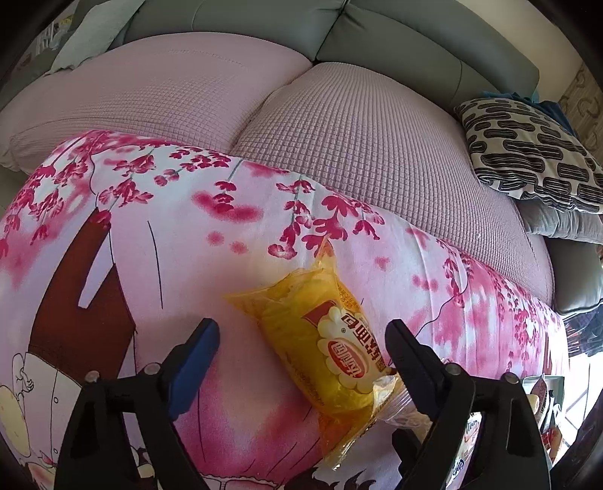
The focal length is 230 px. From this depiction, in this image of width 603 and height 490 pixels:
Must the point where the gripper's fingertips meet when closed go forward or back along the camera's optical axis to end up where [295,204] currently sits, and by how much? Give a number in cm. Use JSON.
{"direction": "forward", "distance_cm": 4.0}

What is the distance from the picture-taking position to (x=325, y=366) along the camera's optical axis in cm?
8.6

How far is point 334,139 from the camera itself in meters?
0.231

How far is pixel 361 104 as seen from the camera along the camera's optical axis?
29.1cm

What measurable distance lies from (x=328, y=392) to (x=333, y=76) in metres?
0.516

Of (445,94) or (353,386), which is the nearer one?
(353,386)

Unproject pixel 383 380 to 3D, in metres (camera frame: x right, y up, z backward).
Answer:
(0.036, -0.052, -0.086)

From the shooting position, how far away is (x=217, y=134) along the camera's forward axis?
0.228 m

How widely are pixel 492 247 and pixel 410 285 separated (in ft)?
0.646

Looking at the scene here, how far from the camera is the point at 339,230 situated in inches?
6.60

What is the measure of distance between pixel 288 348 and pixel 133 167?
0.178 meters

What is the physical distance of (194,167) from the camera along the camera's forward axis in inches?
6.35

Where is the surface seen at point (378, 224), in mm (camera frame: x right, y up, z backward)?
(65, 29, -184)

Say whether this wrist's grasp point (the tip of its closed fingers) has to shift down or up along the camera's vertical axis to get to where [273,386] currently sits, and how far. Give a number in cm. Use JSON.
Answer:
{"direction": "down", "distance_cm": 3.4}

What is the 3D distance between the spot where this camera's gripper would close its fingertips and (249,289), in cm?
3.4

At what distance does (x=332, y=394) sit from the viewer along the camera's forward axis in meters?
0.084

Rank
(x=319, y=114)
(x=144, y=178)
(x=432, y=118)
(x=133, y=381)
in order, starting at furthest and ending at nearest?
(x=432, y=118) > (x=319, y=114) > (x=144, y=178) > (x=133, y=381)

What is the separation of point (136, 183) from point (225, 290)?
111mm

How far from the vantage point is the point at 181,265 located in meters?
0.123

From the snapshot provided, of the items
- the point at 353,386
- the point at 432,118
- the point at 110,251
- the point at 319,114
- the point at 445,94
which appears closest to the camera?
the point at 353,386

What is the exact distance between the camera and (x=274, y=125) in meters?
0.237

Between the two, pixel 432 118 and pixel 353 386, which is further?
pixel 432 118

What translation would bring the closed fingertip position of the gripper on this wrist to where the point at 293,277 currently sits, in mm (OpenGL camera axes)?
(-3, 27, 24)

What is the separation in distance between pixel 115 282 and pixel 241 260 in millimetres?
81

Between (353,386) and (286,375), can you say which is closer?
(353,386)

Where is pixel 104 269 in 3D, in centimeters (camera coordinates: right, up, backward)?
(-11.9, -0.6, -10.3)

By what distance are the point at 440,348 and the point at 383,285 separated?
2.93 inches
